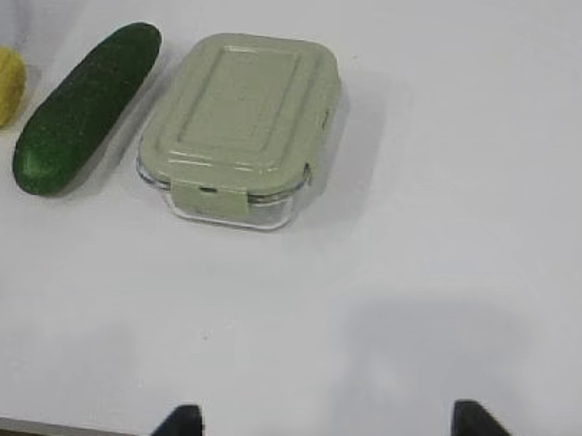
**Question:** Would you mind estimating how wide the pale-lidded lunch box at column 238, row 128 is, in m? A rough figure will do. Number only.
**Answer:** 0.10

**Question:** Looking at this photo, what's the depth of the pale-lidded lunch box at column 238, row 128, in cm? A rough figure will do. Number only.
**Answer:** 41

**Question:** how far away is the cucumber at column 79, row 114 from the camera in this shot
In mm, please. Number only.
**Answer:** 460

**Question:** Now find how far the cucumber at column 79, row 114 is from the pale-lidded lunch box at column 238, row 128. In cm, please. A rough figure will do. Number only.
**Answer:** 12

